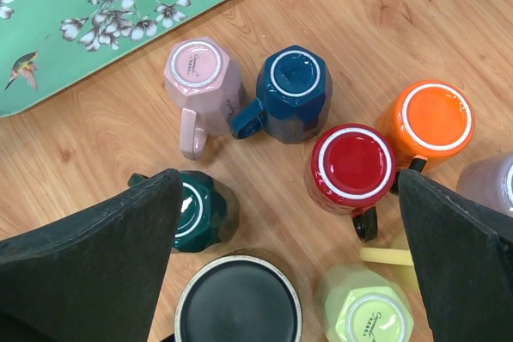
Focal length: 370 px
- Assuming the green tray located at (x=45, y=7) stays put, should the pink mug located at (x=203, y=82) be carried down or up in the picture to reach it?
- Up
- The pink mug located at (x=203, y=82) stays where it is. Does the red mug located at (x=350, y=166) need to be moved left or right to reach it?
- Left
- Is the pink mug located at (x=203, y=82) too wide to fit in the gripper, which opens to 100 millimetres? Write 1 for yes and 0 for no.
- 0
